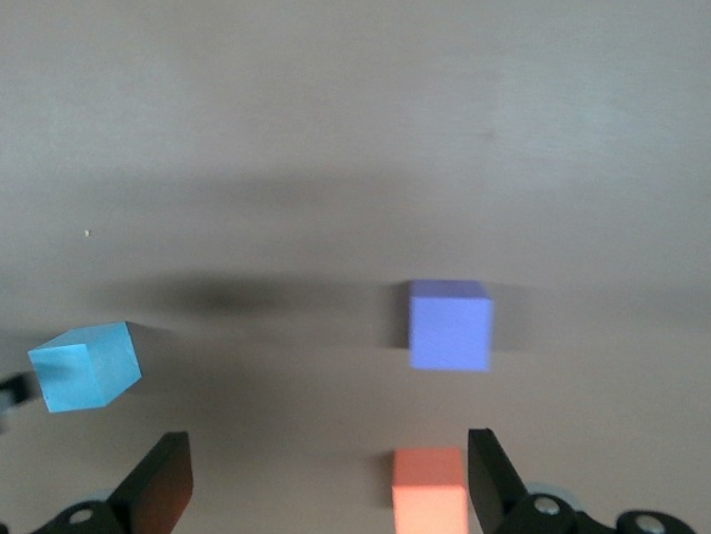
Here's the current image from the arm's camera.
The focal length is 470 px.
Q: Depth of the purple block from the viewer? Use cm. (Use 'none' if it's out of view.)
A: That's 36.4 cm.
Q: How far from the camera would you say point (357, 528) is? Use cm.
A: Its depth is about 49.3 cm.
